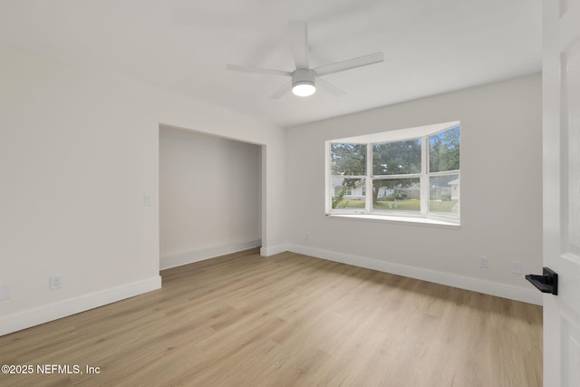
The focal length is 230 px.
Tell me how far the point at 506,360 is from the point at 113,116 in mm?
4196

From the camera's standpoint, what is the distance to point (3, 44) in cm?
200

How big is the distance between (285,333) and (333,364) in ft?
1.66

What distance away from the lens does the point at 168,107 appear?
3.01m

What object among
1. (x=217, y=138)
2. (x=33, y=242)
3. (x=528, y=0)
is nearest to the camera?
(x=528, y=0)

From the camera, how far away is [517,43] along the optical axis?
6.52ft

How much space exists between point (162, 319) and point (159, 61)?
252 centimetres

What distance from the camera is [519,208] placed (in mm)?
2586

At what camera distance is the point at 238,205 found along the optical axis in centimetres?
486

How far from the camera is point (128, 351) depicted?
1785mm

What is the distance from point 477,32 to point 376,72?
33.1 inches

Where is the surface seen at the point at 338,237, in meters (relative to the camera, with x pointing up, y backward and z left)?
(-0.78, -4.06, -0.85)

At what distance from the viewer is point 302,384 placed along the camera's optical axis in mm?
1485

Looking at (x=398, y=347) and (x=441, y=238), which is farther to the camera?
(x=441, y=238)

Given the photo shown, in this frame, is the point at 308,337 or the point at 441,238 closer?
the point at 308,337

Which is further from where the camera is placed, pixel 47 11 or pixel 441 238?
pixel 441 238

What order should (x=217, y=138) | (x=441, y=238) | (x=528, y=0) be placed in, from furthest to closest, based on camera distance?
(x=217, y=138), (x=441, y=238), (x=528, y=0)

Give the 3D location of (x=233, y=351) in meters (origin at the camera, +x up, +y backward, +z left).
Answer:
(-1.22, -1.80, 0.44)

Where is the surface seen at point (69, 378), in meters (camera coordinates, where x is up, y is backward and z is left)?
(-1.22, -1.53, 1.45)

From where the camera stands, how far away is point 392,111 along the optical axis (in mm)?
3438

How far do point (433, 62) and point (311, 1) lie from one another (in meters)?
1.45

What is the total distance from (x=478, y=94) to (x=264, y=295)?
351 cm

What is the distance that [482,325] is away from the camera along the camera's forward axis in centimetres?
212
